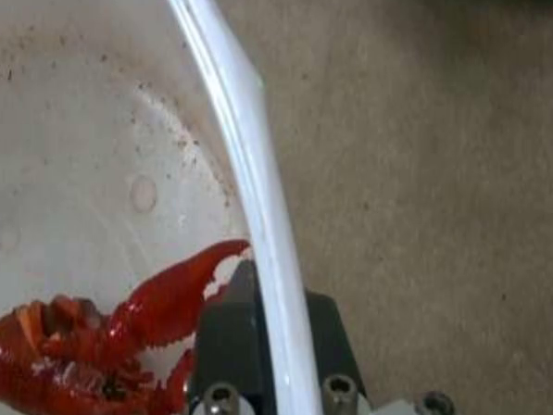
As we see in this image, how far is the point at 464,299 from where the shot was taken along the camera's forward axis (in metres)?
0.668

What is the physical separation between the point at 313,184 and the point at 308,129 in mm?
68

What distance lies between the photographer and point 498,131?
654 millimetres

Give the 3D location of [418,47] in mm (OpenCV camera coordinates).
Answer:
(201, -171, 693)

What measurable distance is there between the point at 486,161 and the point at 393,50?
0.177 metres

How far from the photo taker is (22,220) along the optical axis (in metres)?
0.195

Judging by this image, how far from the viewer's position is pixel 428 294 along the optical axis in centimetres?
68.6

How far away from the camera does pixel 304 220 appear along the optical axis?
2.463 ft

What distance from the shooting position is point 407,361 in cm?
69.5

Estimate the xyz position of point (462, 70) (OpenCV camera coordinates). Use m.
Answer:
(0.254, -0.140, 0.671)

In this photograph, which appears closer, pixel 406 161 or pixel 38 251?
pixel 38 251

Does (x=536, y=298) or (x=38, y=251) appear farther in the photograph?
(x=536, y=298)

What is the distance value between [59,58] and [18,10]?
20 millimetres

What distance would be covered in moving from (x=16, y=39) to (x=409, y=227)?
0.601 metres

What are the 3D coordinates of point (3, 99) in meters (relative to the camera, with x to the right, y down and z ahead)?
(-0.121, -0.036, 0.190)

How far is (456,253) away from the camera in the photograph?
2.210ft

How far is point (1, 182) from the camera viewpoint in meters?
0.194

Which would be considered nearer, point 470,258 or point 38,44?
point 38,44

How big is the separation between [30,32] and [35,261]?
7.5 centimetres

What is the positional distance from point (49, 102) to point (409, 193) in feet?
1.919

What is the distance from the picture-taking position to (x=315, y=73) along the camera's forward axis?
74.7 centimetres
